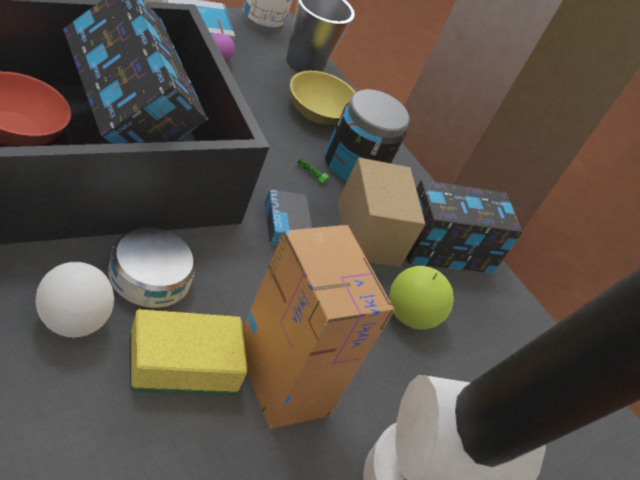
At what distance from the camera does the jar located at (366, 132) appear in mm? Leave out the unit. 1008
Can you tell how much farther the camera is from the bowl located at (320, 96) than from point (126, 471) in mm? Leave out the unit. 466
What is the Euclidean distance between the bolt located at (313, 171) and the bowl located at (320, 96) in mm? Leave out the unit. 170
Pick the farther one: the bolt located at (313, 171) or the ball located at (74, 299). bolt
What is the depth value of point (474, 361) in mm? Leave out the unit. 921
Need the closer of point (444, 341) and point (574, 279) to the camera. point (444, 341)
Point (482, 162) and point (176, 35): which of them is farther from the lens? point (482, 162)
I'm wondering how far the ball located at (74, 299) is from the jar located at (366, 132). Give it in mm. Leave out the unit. 434
